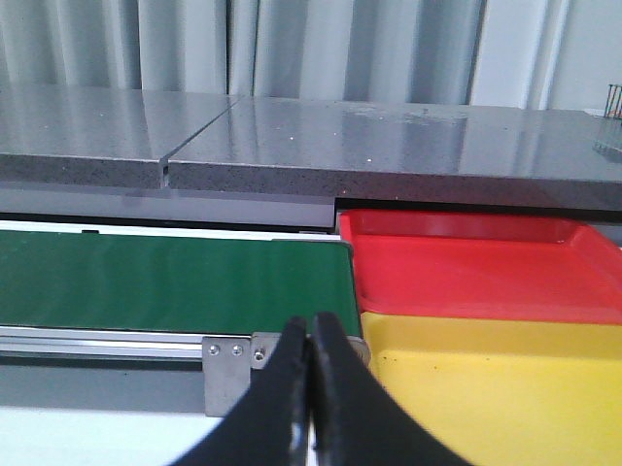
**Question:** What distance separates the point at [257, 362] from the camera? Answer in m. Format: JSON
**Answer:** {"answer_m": 0.33}

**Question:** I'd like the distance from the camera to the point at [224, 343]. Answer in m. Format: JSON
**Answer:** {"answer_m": 0.33}

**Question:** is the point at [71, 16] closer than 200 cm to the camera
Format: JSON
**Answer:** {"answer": true}

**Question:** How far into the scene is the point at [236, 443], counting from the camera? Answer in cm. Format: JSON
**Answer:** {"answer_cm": 7}

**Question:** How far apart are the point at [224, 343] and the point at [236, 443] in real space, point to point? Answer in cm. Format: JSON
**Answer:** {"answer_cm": 27}

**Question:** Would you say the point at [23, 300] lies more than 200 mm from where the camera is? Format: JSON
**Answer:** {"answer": true}

